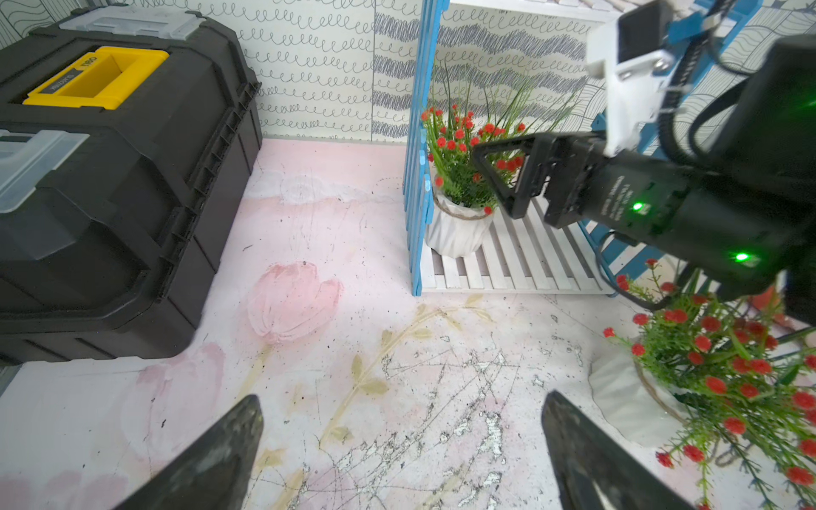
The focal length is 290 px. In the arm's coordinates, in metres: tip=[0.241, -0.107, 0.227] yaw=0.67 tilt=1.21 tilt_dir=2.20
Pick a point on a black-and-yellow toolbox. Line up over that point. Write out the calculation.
Black-and-yellow toolbox: pixel (131, 128)
Spot straight below the gripper: (376, 482)
Offset right in the image ~ -0.223 m
Offset up in the image ~ 0.203 m
Image right, in the arm's axes = (cos(yaw), sin(yaw)) = (cos(0.67), sin(0.67)) = (0.784, 0.621)
Image up, in the arm's axes = (-sin(yaw), cos(yaw)) = (-0.621, 0.784)
Move = offset right * image right + offset up * image up = -0.223 * (0.784, 0.621) + 0.203 * (-0.621, 0.784) = (-0.301, 0.021) m
Target = tip + move = (0.241, -0.107) + (-0.301, 0.021) = (-0.060, -0.086) m
Distance to move = sqrt((-0.301)**2 + 0.021**2) = 0.302 m
Lined up before the move (within 0.02 m)? 0.302 >= 0.02, so no
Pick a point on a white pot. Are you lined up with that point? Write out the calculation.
White pot: pixel (633, 411)
Spot straight below the gripper: (376, 482)
Offset right in the image ~ 0.248 m
Offset up in the image ~ 0.050 m
Image right, in the arm's axes = (cos(yaw), sin(yaw)) = (cos(0.67), sin(0.67)) = (0.784, 0.621)
Image up, in the arm's axes = (-sin(yaw), cos(yaw)) = (-0.621, 0.784)
Move = offset right * image right + offset up * image up = 0.248 * (0.784, 0.621) + 0.050 * (-0.621, 0.784) = (0.163, 0.193) m
Target = tip + move = (0.241, -0.107) + (0.163, 0.193) = (0.404, 0.086) m
Distance to move = sqrt(0.163**2 + 0.193**2) = 0.253 m
Lined up (within 0.02 m)? 0.253 >= 0.02, so no
